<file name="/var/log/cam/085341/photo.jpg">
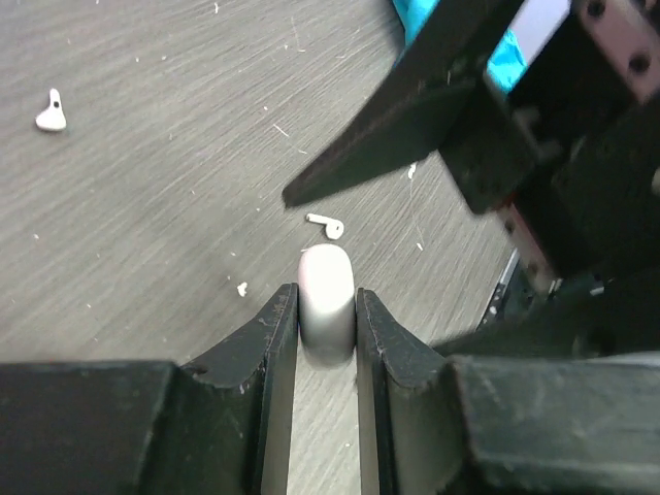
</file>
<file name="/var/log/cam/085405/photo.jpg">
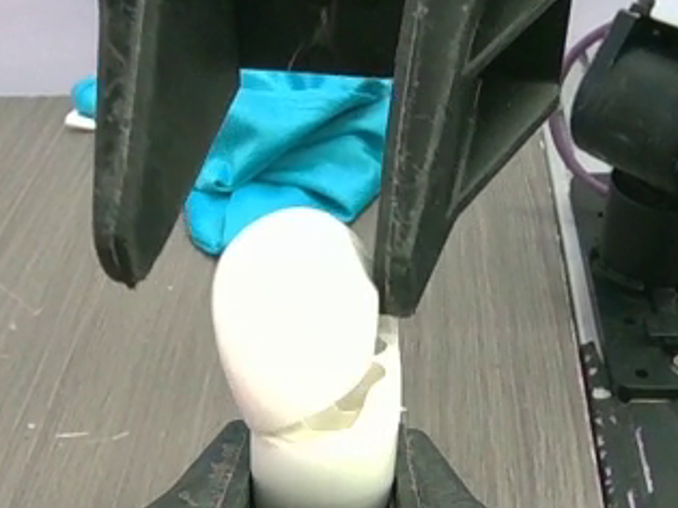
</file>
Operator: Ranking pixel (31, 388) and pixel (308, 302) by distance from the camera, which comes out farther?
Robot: Of the pair pixel (31, 388) and pixel (308, 302), the one farther out is pixel (31, 388).
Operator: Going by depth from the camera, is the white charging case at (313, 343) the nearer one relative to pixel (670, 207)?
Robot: Yep
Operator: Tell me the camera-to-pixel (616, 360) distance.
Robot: The distance from the camera to pixel (616, 360) is 17.2 inches.
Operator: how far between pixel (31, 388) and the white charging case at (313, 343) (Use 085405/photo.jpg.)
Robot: The distance from pixel (31, 388) to the white charging case at (313, 343) is 15.4 inches.
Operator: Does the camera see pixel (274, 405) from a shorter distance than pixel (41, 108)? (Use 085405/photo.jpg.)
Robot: Yep
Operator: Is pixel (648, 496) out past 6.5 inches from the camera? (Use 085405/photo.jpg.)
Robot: Yep
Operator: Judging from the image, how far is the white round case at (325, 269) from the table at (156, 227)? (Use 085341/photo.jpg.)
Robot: The 3D distance between the white round case at (325, 269) and the table at (156, 227) comes to 7.3 inches.
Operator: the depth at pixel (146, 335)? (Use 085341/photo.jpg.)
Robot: From where the picture was taken, pixel (146, 335) is about 10.0 inches away.
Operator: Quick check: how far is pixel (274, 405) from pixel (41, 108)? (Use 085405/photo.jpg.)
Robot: A string stretched from pixel (274, 405) to pixel (41, 108) would measure 26.8 inches.
